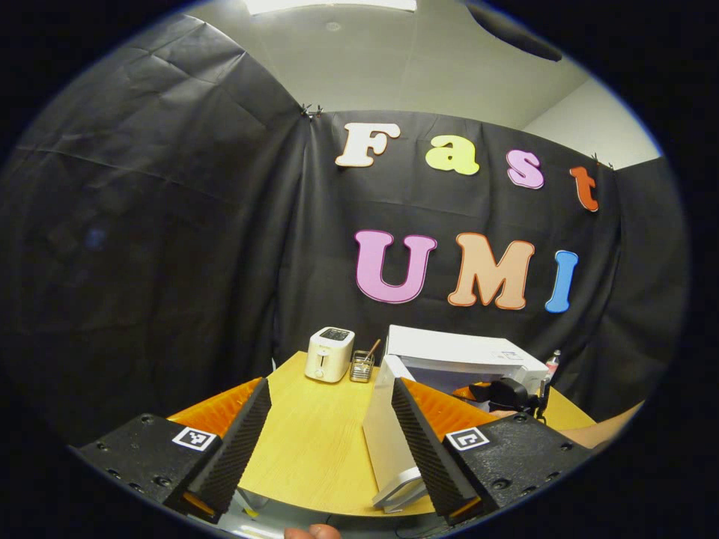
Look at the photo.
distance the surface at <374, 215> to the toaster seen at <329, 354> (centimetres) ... 62
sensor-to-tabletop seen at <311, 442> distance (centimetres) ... 38
